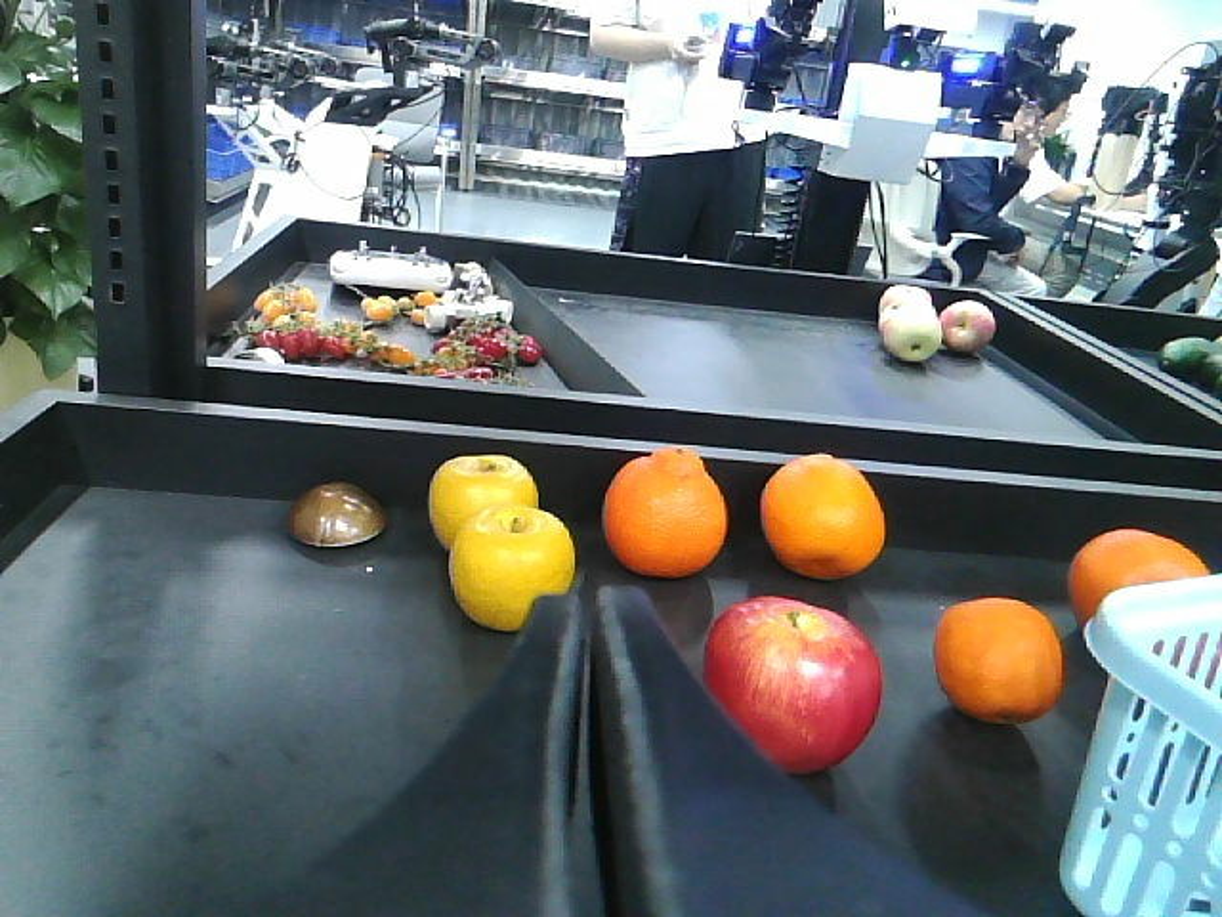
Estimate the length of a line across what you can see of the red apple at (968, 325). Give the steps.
Actual size ≈ 7.9 cm
Edge pixels: (968, 300), (968, 352)
Size in the image = 352 - 300 = 52 px
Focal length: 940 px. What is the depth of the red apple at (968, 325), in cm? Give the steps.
Depth = focal length × actual size / size in the image = 940 × 7.9 / 52 = 142.8 cm
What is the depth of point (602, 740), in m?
0.098
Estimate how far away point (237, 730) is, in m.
0.493
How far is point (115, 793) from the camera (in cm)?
44.3
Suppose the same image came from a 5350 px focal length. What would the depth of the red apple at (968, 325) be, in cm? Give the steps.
Depth = focal length × actual size / size in the image = 5350 × 7.9 / 52 = 812.8 cm
